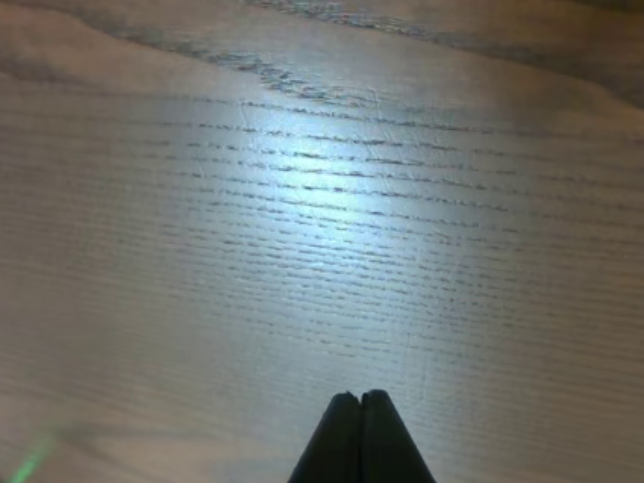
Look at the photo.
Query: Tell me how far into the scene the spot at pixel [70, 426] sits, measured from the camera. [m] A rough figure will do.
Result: Around 0.29 m
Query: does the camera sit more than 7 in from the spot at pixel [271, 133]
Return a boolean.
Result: False
